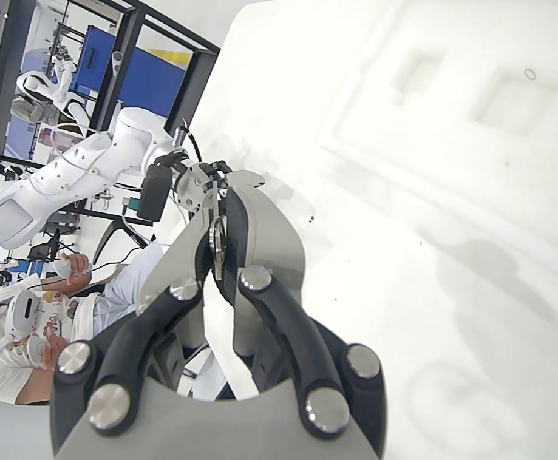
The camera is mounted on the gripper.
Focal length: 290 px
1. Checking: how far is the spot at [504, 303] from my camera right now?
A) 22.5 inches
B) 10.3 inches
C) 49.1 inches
B)
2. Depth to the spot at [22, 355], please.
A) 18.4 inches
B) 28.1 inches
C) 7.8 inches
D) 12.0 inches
B)
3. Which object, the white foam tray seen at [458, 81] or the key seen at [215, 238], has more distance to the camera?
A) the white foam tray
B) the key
A)
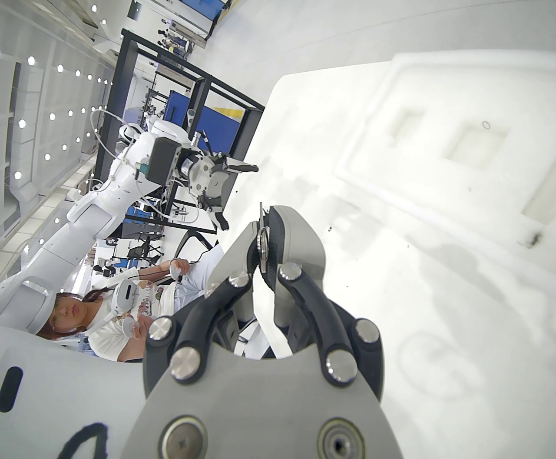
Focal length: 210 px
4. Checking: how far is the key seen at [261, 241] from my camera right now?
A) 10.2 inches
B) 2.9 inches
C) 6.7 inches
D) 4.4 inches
D)
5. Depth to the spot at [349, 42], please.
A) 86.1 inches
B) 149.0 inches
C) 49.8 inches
C)
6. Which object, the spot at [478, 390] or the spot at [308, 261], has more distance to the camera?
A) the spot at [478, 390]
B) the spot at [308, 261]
A)
